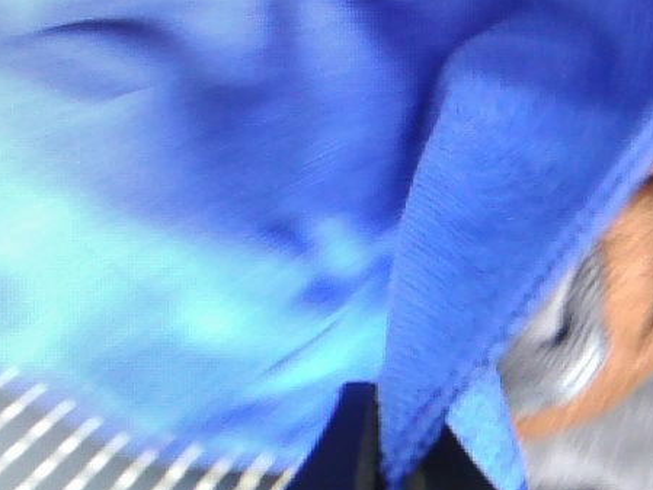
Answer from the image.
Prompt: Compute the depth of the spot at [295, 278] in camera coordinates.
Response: 18.3 centimetres

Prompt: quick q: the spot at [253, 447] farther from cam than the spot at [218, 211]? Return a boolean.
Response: true

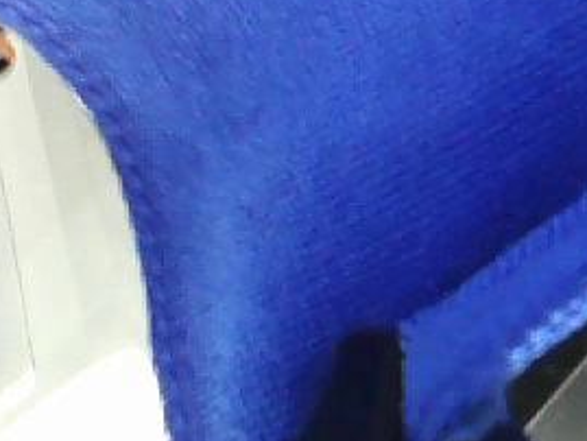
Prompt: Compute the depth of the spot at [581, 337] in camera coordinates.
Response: 25.3 centimetres

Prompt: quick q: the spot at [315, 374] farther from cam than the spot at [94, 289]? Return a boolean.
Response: false

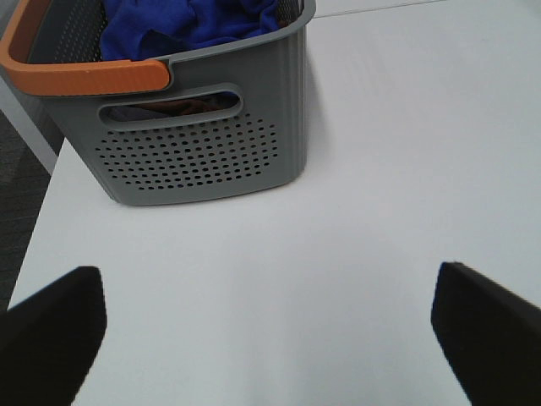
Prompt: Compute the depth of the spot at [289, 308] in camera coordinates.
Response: 37.6 centimetres

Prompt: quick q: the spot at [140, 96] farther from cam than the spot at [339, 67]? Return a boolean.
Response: false

